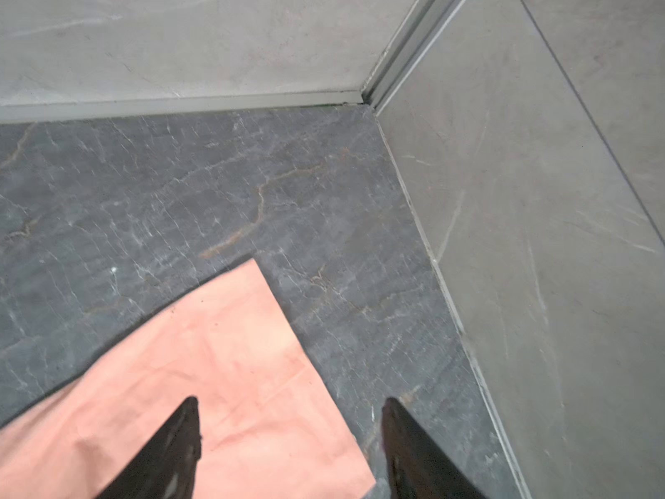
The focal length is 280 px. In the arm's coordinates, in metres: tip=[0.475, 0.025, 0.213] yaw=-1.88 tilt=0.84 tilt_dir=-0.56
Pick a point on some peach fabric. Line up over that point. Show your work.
Peach fabric: at (217, 349)
Going straight down, the gripper lands at: (234, 373)
Gap right in the picture ≈ -0.018 m
Gap up in the picture ≈ 0.021 m
Picture right, in the arm's axes = (cos(yaw), sin(yaw)) = (cos(-1.88), sin(-1.88)) = (-0.304, -0.953)
Picture up, in the arm's axes = (-sin(yaw), cos(yaw)) = (0.953, -0.304)
Move = gap right × picture right + gap up × picture up = -0.018 × (-0.304, -0.953) + 0.021 × (0.953, -0.304) = (0.025, 0.011) m
Target = tip + move = (0.475, 0.025) + (0.025, 0.011) = (0.500, 0.036) m
Length of the move = √(0.025² + 0.011²) = 0.027 m
Lined up to begin with (within 0.02 m)? 0.027 ≥ 0.02, so no
